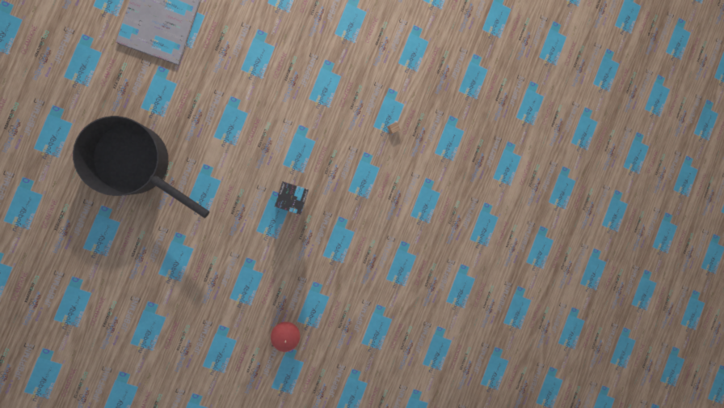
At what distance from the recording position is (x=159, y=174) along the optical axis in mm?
1203

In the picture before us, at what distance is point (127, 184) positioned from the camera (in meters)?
1.244

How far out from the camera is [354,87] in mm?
1345

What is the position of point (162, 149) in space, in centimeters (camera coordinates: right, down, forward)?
(-53.1, -14.6, 120.9)

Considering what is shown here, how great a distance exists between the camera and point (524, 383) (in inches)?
57.71

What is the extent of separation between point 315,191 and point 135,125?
52.5cm

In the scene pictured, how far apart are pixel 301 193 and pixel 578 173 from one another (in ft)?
3.050

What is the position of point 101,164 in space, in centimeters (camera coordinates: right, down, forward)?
(-70.8, -10.7, 123.2)

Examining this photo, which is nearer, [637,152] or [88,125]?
[88,125]

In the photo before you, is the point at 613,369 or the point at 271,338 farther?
the point at 613,369

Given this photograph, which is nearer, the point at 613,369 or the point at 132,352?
the point at 132,352

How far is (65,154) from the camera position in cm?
122.0

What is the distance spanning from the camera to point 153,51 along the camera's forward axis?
1.235 m

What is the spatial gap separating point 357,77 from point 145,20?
0.599m

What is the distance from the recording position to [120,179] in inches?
48.85

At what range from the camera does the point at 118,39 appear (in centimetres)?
121.9

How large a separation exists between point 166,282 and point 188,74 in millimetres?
587

